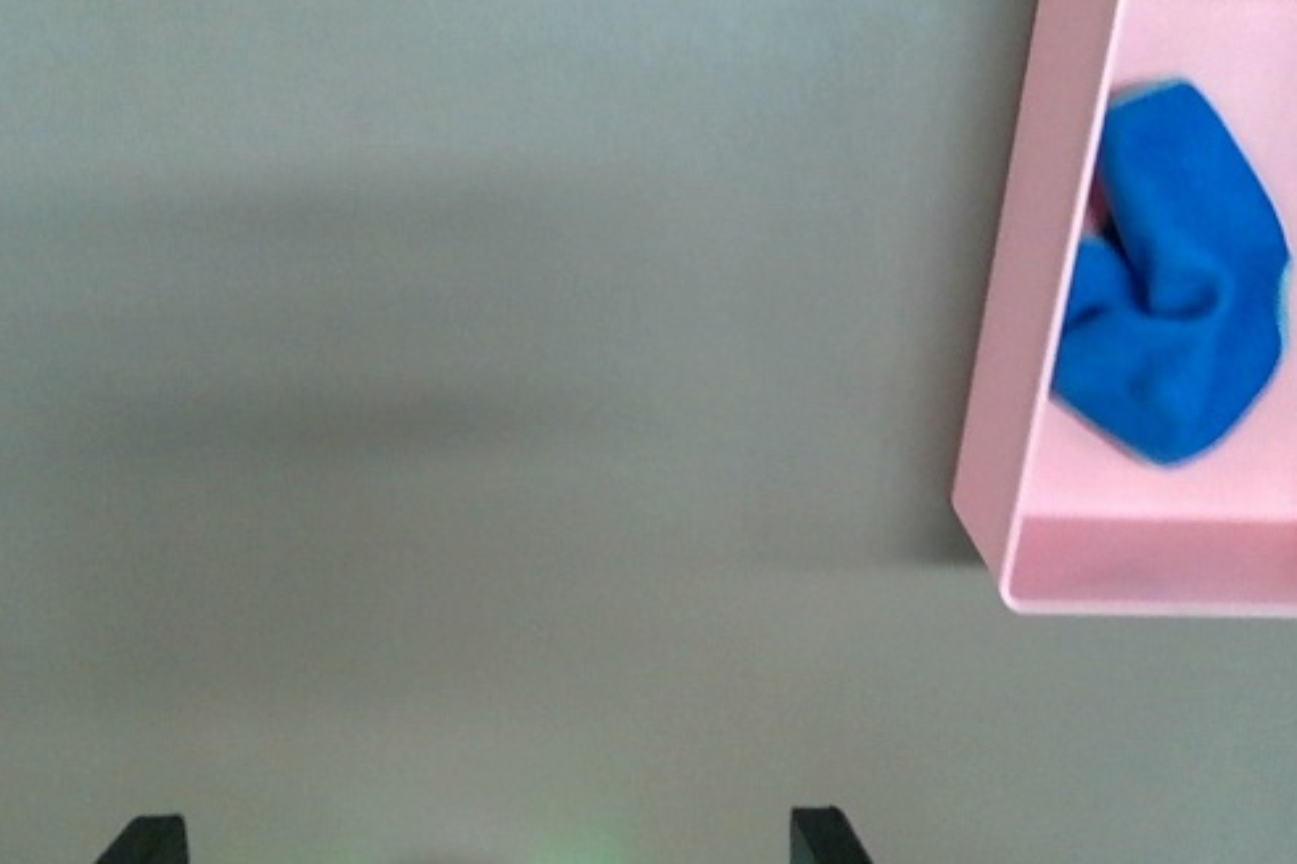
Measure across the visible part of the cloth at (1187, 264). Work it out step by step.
Actual size: about 18.9 cm
Edge pixels: (1149, 462), (1217, 111)
Size in the image = sqrt((1217 - 1149)^2 + (462 - 111)^2) = 358 px
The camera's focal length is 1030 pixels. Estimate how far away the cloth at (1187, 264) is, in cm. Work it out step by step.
Distance from the camera = focal length * actual size / size in the image = 1030 * 18.9 / 358 = 54.4 cm
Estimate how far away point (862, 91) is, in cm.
53.4
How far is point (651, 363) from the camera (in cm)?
58.8
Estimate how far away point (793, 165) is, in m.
0.55
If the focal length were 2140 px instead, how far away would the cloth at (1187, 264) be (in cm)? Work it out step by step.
Distance from the camera = focal length * actual size / size in the image = 2140 * 18.9 / 358 = 113.0 cm
